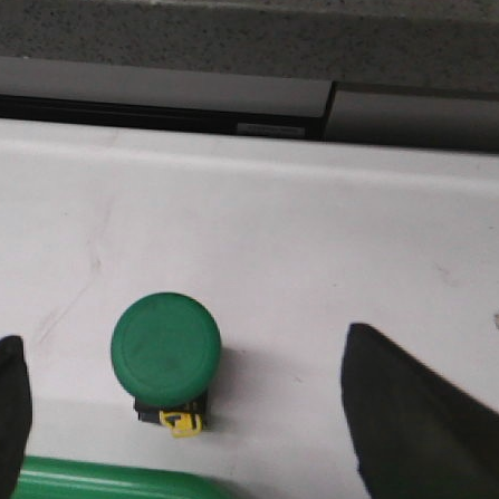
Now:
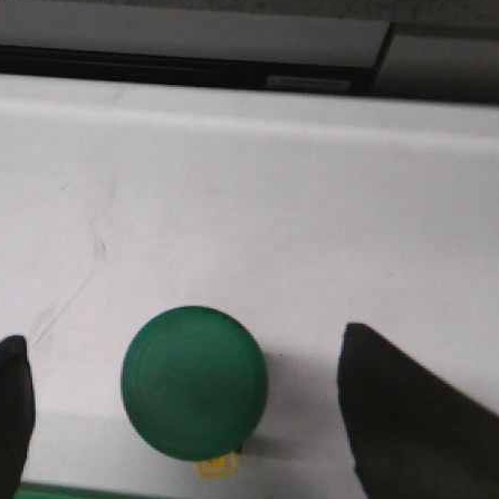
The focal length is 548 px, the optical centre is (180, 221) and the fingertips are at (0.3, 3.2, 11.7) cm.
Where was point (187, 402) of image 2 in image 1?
[160, 361]
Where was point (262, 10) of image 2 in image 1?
[228, 71]
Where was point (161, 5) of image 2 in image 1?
[150, 66]
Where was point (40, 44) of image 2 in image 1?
[51, 94]
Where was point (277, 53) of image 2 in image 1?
[244, 104]
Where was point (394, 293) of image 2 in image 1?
[336, 298]
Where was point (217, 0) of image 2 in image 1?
[193, 63]
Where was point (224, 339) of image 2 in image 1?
[190, 316]
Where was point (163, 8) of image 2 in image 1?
[152, 68]
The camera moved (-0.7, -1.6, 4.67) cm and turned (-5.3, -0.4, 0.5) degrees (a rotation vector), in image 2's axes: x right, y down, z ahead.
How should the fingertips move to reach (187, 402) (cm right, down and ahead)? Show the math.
Match in image 1: (160, 361)
Lens distortion: small
Without the rotation = (160, 361) rotated by (5.3, 0.4, -0.5) degrees = (165, 308)
Parallax in y = 308 - 402 = -94 px
Pixels from centre = 308 - 221 = 87 px
Depth = (focal length * move down - pixels from centre * move ahead) / parallax = (548 * (-1.6) - 87 * 4.67) / (-94) = (-876.8 - 406.29) / (-94) = -1283.09 / (-94) = 13.6 cm
Right of the camera = (x - centre x) * depth / focal length = (187 - 180) * 13.6 / 548 = 0.2 cm
Down from the camera = (y - centre y) * depth / focal length = (402 - 221) * 13.6 / 548 = 4.5 cm
From the fingertips = (right, down, depth) - fingertips = (0.2, 4.5, 13.6) - (0.3, 3.2, 11.7) = (-0.1, 1.3, 1.9) cm
If I closed now, would that point be between the fingertips? no
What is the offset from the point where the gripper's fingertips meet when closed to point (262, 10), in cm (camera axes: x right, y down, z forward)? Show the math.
Match in image 1: (228, 71)
Lens distortion: small
Without the rotation = (228, 71) rotated by (5.3, 0.4, -0.5) degrees = (232, 14)
Parallax in x = 232 - 262 = -30 px
Pixels from centre = 232 - 180 = 52 px
Depth = (focal length * move right - pixels from centre * move ahead) / parallax = (548 * (-0.7) - 52 * 4.67) / (-30) = (-383.6 - 242.84) / (-30) = -626.44 / (-30) = 20.9 cm
Right of the camera = (x - centre x) * depth / focal length = (262 - 180) * 20.9 / 548 = 3.1 cm
Down from the camera = (y - centre y) * depth / focal length = (10 - 221) * 20.9 / 548 = -8.0 cm
From the fingertips = (right, down, depth) - fingertips = (3.1, -8.0, 20.9) - (0.3, 3.2, 11.7) = (2.8, -11.2, 9.2) cm
If I closed now, would that point be between the fingertips? no
